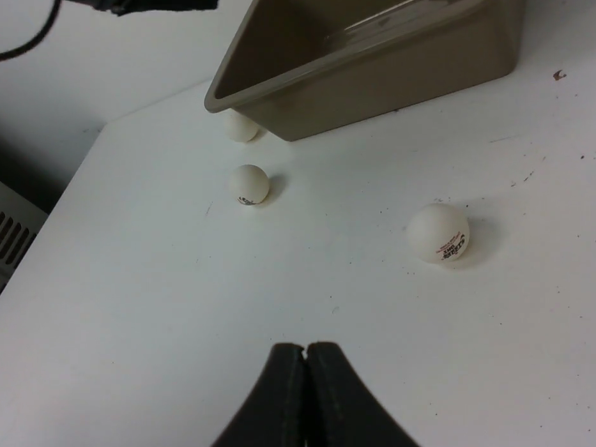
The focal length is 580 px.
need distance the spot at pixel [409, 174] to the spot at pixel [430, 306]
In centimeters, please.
~13.0 cm
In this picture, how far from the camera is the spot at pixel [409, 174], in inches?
18.8 in.
